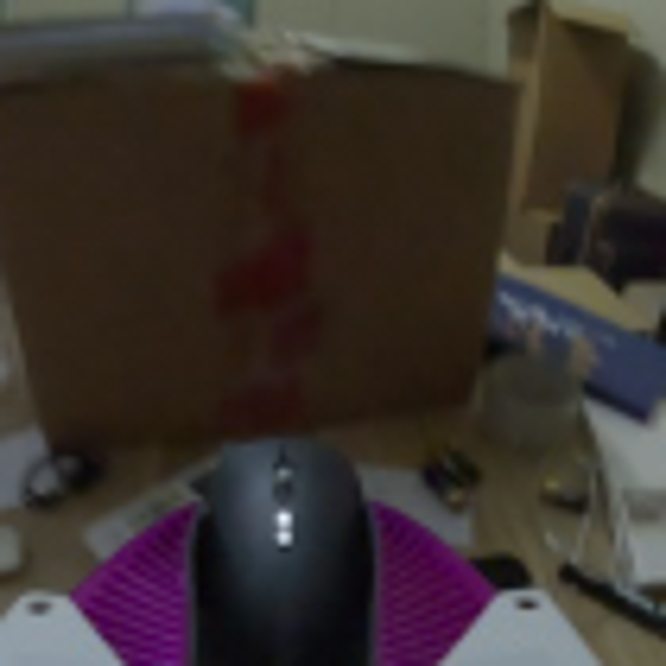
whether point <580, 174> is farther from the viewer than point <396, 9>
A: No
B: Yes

A

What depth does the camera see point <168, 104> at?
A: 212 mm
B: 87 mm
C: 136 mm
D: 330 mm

D

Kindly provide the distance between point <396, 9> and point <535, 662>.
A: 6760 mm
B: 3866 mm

B

